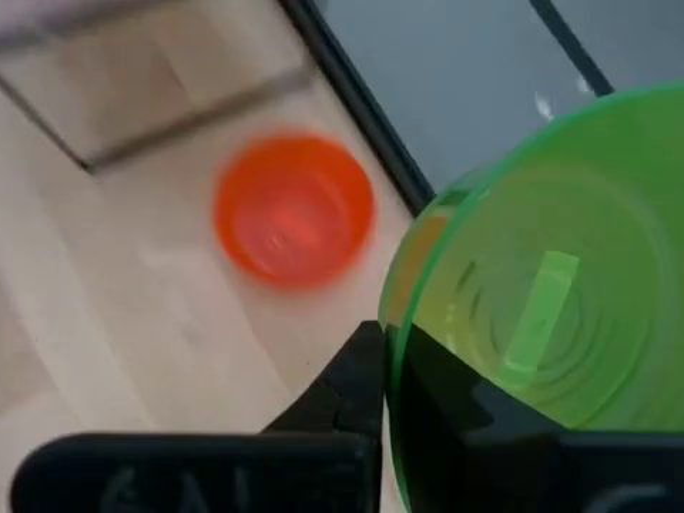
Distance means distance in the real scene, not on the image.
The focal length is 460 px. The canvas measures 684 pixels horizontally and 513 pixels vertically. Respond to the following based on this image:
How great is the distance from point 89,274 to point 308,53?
0.257 metres

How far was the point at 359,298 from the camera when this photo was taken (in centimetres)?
36.3

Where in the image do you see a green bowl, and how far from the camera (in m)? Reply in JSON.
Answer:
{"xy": [589, 271], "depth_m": 0.139}

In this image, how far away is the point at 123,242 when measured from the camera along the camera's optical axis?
0.351m

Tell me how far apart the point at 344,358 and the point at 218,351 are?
280 millimetres

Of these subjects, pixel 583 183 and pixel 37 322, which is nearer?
pixel 583 183

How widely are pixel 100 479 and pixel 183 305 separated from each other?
0.327 m

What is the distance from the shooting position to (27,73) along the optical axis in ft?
1.217

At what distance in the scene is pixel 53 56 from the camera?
1.237ft

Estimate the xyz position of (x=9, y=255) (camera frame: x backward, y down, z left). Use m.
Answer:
(-0.337, -0.001, 0.248)

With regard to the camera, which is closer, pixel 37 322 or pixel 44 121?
pixel 37 322

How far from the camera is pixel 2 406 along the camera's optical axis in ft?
1.028

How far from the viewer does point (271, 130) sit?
386 millimetres

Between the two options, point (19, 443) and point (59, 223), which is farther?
point (59, 223)

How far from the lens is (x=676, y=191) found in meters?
0.131

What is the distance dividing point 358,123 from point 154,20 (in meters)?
0.199

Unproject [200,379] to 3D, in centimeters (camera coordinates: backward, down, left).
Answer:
(-33.5, 9.0, 10.4)

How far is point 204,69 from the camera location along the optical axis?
39.1 cm
